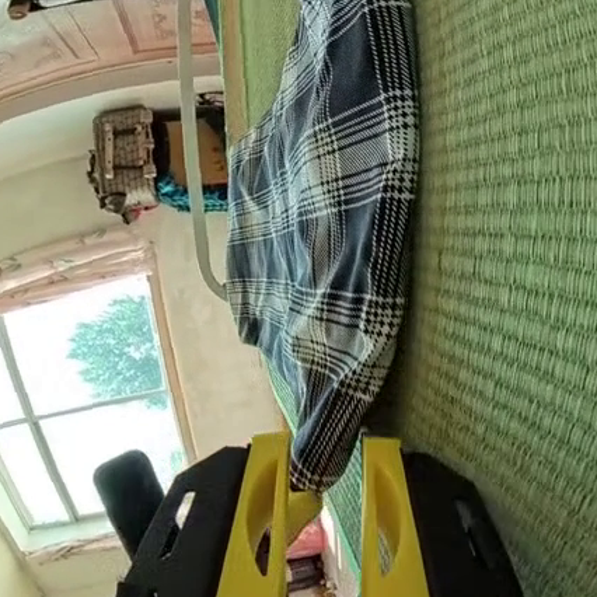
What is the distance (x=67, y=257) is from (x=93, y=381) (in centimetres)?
101.4

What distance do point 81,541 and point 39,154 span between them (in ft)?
10.08

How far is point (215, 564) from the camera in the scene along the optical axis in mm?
64

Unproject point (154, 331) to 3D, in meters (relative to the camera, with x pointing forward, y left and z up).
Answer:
(2.822, 1.047, -0.195)

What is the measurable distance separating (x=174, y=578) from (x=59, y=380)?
10.906ft

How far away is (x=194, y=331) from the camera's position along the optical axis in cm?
281.2

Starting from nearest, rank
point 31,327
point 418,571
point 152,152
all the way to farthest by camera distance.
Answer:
point 418,571 < point 152,152 < point 31,327

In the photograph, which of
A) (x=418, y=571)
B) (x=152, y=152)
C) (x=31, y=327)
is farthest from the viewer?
(x=31, y=327)

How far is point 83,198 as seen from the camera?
2.42 meters

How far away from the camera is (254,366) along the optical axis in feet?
9.52

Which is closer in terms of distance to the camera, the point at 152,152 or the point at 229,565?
the point at 229,565

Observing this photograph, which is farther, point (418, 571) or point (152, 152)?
point (152, 152)

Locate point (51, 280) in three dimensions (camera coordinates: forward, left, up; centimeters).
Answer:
(245.1, 164.6, 23.4)

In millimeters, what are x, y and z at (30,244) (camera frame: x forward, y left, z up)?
(2395, 1768, 498)

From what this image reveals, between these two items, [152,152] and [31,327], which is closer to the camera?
[152,152]

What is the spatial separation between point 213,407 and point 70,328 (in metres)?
1.26

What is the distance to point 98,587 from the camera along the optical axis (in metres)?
2.83

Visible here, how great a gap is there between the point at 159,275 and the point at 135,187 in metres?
0.87

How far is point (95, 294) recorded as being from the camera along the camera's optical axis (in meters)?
2.70

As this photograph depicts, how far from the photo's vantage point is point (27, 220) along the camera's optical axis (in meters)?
2.36

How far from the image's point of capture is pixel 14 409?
2750 mm

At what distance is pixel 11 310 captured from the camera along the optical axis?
242.1cm

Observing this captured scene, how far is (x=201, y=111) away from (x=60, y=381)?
7.227 feet
